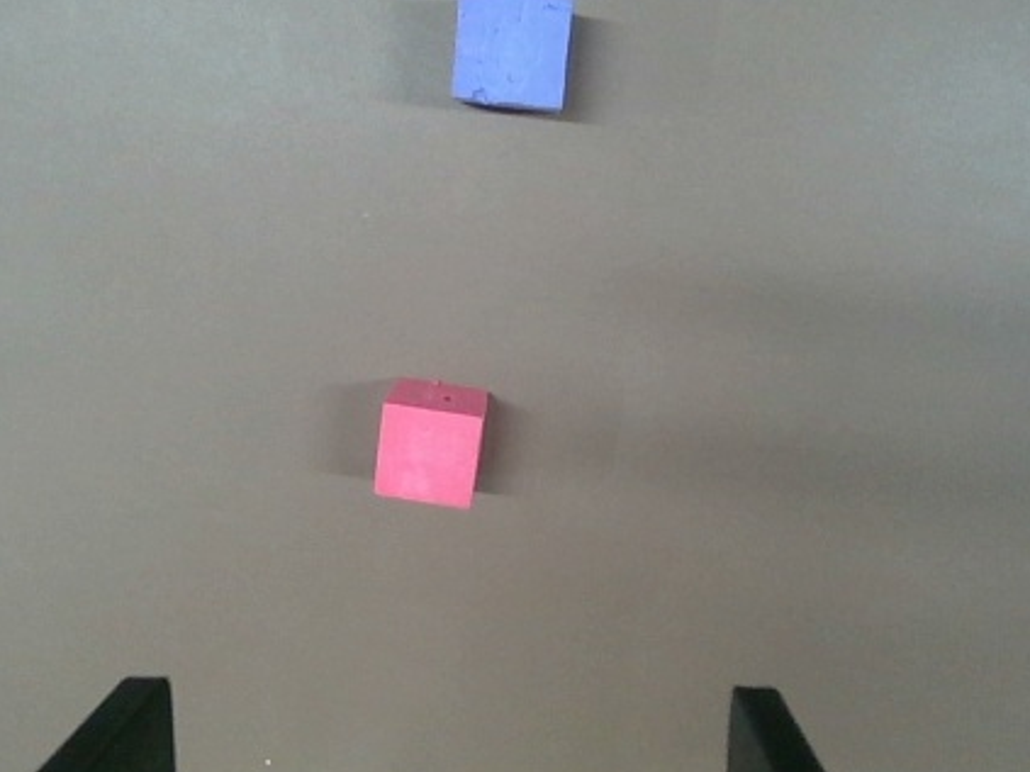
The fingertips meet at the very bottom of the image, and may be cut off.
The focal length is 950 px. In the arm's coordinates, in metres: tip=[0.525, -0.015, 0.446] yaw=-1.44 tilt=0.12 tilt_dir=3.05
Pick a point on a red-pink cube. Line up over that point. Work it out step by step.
Red-pink cube: at (432, 422)
Going straight down, the gripper lands at: (513, 336)
Gap right in the image ≈ -0.048 m
Gap up in the image ≈ -0.042 m
Image right, in the arm's axes = (cos(yaw), sin(yaw)) = (cos(-1.44), sin(-1.44)) = (0.130, -0.991)
Image up, in the arm's axes = (-sin(yaw), cos(yaw)) = (0.991, 0.130)
Move = gap right × image right + gap up × image up = -0.048 × (0.130, -0.991) + (-0.042) × (0.991, 0.130) = (-0.048, 0.042) m
Target = tip + move = (0.525, -0.015) + (-0.048, 0.042) = (0.477, 0.027) m
Distance to move = √((-0.048)² + 0.042²) = 0.064 m
Lined up to begin with (within 0.02 m)? 0.064 ≥ 0.02, so no
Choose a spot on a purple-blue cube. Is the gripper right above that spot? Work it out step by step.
Purple-blue cube: at (512, 32)
Going straight down, the gripper lands at: (513, 336)
Gap right in the image ≈ 0.004 m
Gap up in the image ≈ 0.176 m
Image right, in the arm's axes = (cos(yaw), sin(yaw)) = (cos(-1.44), sin(-1.44)) = (0.130, -0.991)
Image up, in the arm's axes = (-sin(yaw), cos(yaw)) = (0.991, 0.130)
Move = gap right × image right + gap up × image up = 0.004 × (0.130, -0.991) + 0.176 × (0.991, 0.130) = (0.175, 0.019) m
Target = tip + move = (0.525, -0.015) + (0.175, 0.019) = (0.700, 0.004) m
Distance to move = √(0.175² + 0.019²) = 0.176 m
Lined up (within 0.02 m)? 0.176 ≥ 0.02, so no
